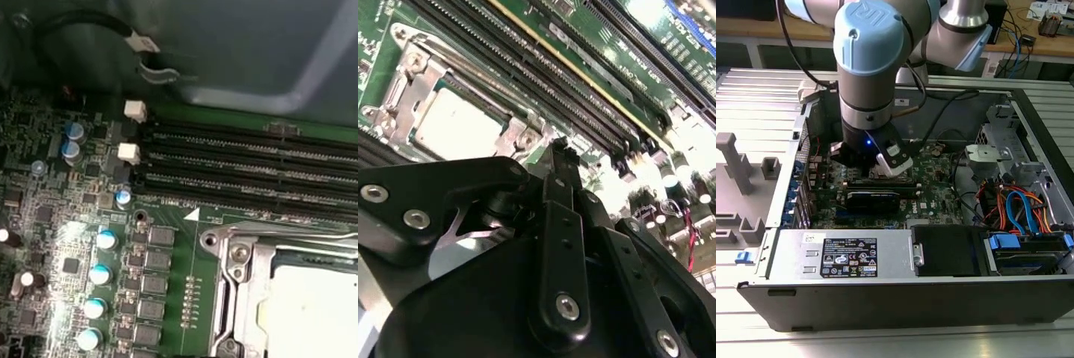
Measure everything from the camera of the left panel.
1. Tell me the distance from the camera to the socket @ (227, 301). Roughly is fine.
0.18m
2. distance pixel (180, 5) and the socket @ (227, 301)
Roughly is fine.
0.12m
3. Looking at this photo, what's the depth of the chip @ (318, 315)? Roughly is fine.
0.18m
